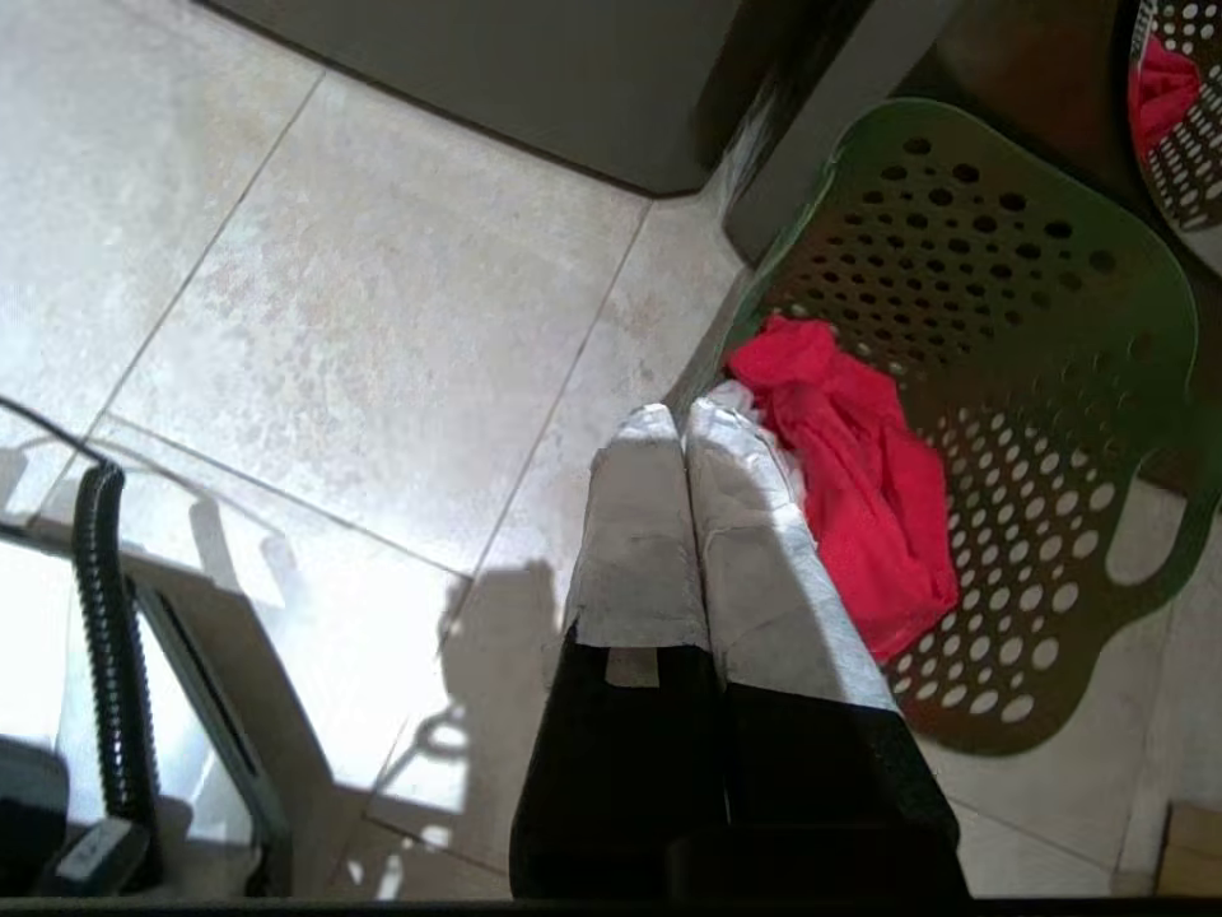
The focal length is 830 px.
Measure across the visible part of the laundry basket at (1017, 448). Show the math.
Actual size ~ 35.0 cm
Edges: (846, 133), (1117, 630)
Size in the image = sqrt((1117 - 846)**2 + (630 - 133)**2) = 566 px
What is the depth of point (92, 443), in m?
0.670
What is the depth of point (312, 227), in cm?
74.5
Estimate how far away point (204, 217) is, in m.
0.728
